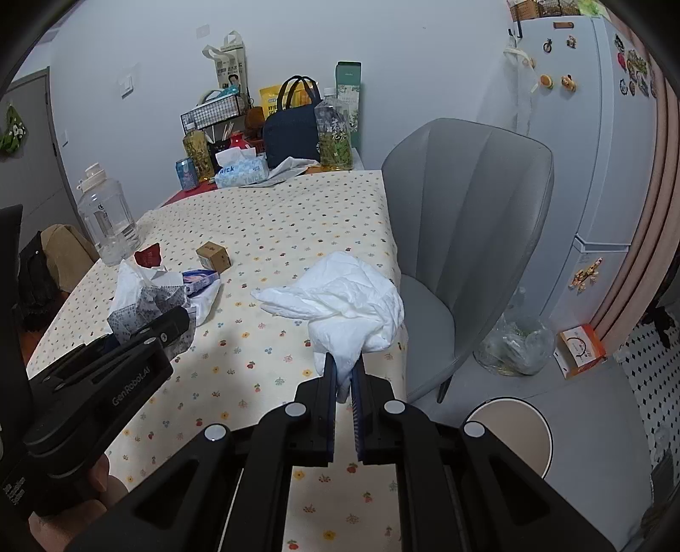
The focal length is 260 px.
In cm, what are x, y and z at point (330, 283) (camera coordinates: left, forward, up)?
(0.6, 15.2, 0.4)

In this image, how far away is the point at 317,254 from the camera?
34.7cm

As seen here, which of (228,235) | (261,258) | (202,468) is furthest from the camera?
(228,235)

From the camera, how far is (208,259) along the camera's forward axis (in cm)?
31.8

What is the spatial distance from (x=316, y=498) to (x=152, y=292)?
0.597ft

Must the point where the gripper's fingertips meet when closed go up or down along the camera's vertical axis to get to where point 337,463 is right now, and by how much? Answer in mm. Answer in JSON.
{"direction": "down", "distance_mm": 84}

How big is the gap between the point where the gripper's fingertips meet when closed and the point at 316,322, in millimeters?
25

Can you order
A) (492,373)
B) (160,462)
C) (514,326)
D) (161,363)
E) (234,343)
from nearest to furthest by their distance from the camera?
(161,363), (160,462), (234,343), (514,326), (492,373)

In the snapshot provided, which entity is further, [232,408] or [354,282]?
[232,408]

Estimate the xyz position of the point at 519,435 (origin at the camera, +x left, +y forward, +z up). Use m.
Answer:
(-0.439, 0.454, -0.352)

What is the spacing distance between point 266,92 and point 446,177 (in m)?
0.665

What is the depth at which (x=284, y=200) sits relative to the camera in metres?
0.504

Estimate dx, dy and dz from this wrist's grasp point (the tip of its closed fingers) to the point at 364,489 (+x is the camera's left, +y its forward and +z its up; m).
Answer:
(-0.016, 0.010, -0.098)

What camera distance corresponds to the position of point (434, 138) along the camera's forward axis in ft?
1.855

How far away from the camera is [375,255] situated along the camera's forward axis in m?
0.335

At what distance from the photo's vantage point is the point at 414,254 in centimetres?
71.9

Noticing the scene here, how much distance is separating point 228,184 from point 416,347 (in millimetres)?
628

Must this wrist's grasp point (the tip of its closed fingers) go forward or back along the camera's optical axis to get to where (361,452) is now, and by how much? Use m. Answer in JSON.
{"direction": "back", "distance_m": 0.062}

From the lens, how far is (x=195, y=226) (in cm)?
46.8

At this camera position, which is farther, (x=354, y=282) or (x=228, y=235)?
(x=228, y=235)

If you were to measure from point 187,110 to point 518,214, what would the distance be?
1.245 m

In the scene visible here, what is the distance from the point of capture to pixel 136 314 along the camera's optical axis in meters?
0.132

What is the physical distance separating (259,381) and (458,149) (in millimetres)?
640

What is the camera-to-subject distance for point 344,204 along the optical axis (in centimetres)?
46.6

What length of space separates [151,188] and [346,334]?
1.450 meters

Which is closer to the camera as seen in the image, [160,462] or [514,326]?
[160,462]

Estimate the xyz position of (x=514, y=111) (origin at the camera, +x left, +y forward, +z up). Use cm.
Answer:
(-75.2, 72.8, 77.3)
